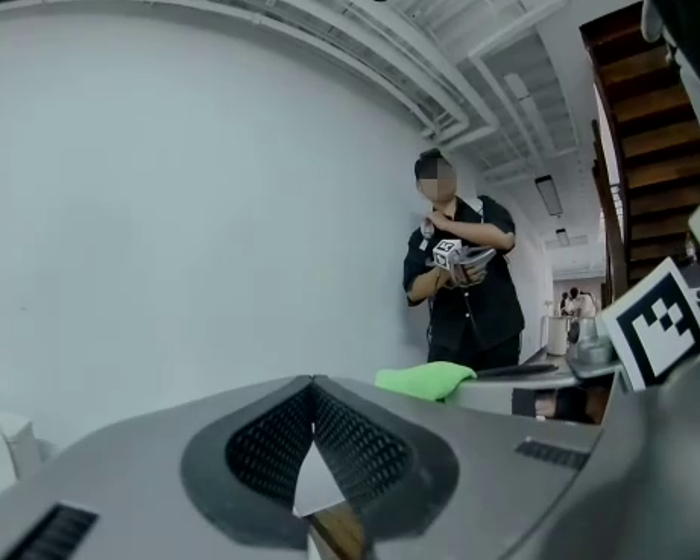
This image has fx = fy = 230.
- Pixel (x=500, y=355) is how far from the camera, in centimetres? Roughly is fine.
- 85 centimetres
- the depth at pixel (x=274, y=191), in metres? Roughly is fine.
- 0.87 metres
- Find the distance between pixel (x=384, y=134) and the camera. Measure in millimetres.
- 1390 millimetres
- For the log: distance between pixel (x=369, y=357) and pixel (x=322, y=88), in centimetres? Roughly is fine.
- 153 centimetres
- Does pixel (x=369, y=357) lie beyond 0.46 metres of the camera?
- yes
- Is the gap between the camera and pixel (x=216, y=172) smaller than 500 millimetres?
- no
